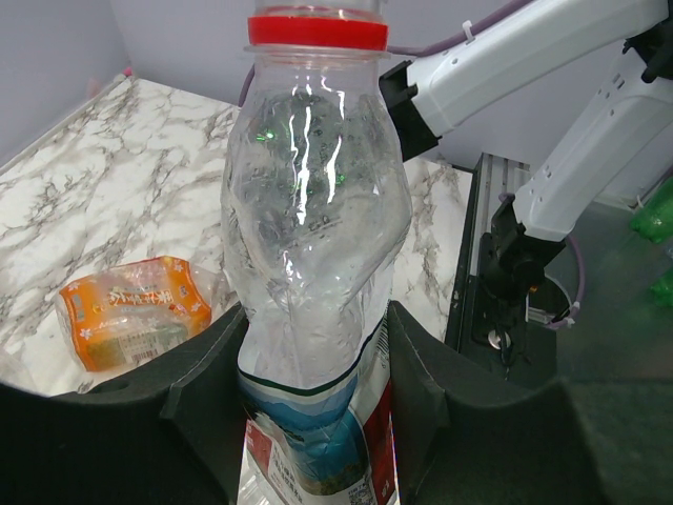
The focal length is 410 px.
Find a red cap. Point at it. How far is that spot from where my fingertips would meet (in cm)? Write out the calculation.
Where the fingertips would meet: pixel (321, 309), depth ≈ 14.9 cm
Red cap: pixel (292, 31), depth ≈ 7.8 cm
Forward = object depth - fingertip depth = 7.8 - 14.9 = -7.1 cm
Right of the fingertips ≈ -0.2 cm
Down from the fingertips ≈ -6.2 cm
Total distance = √(forward² + right² + down²) = √((-7.1)² + (-0.2)² + (-6.2)²) = 9.4 cm
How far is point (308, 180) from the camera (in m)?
0.085
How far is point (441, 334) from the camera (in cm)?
54.8
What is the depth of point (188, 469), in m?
0.075
